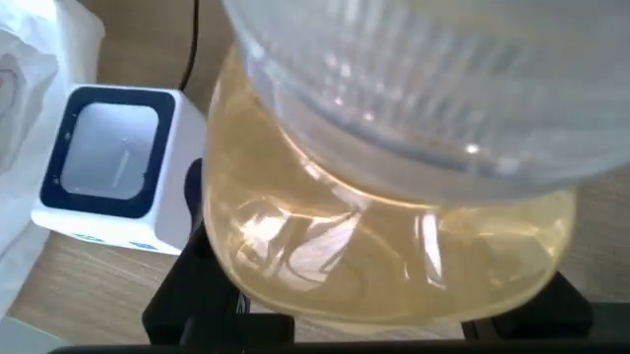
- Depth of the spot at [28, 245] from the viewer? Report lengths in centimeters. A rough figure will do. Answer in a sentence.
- The camera sees the spot at [28, 245] at a depth of 26 cm.
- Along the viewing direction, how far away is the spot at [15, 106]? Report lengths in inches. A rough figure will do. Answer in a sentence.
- Relative to the camera, the spot at [15, 106] sits at a depth of 12 in.
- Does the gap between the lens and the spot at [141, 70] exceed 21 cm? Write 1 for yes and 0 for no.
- 1
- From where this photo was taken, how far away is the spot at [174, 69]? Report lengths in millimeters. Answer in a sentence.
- From the viewpoint of this photo, the spot at [174, 69] is 324 mm away.
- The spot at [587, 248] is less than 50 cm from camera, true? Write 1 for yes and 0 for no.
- 1
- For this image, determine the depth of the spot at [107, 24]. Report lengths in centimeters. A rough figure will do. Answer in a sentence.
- The estimated depth of the spot at [107, 24] from the camera is 35 cm.
